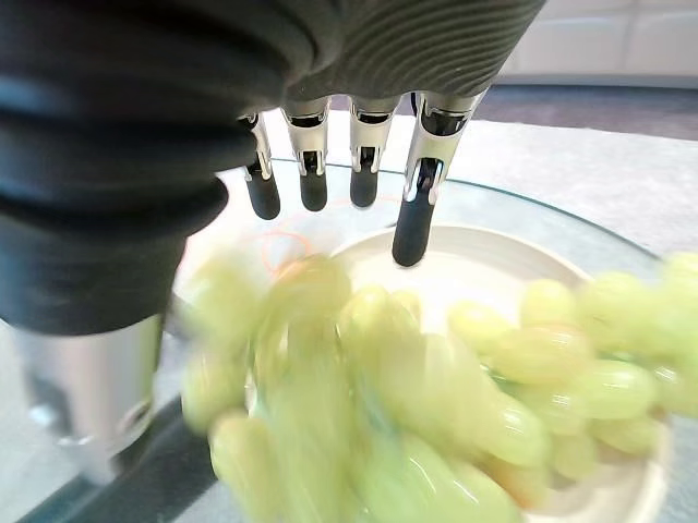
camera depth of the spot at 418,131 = 11.6 cm
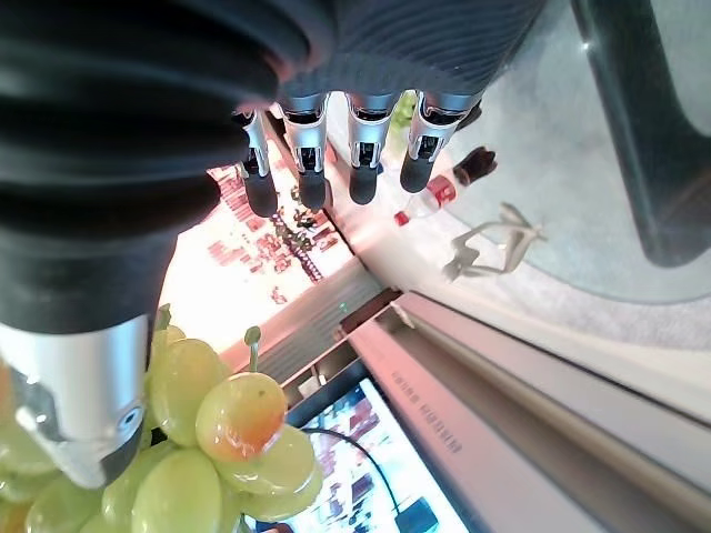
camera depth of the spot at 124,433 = 6.8 cm
